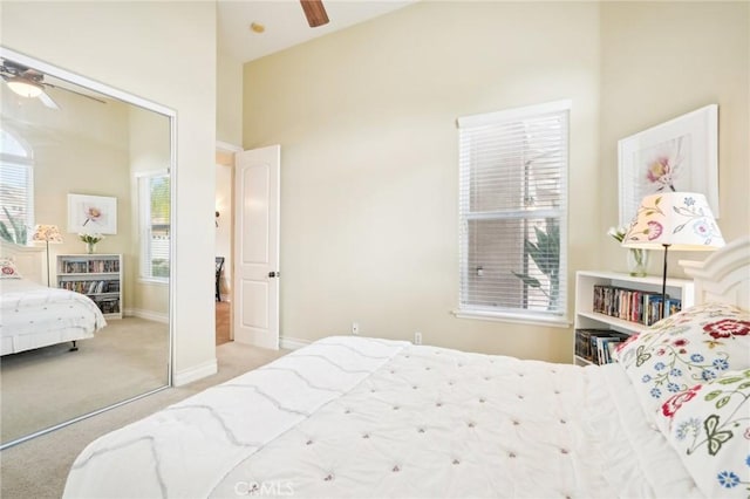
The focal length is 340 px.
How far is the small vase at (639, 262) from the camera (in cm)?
214.3
